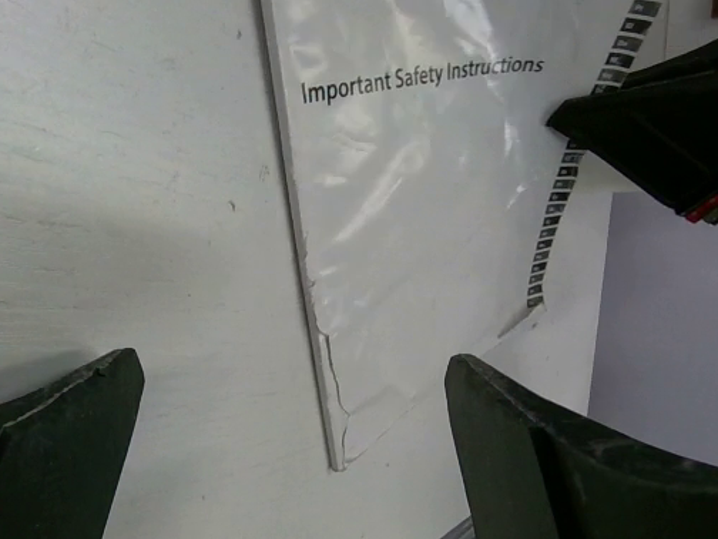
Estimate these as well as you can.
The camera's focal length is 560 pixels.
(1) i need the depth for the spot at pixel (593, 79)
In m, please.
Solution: 0.285 m
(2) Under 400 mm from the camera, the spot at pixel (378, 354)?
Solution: yes
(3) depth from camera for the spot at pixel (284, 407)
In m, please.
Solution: 0.218 m
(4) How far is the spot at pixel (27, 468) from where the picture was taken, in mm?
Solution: 87 mm
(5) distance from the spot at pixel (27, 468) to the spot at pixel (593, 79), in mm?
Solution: 288 mm
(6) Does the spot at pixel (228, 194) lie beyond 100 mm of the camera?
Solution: yes
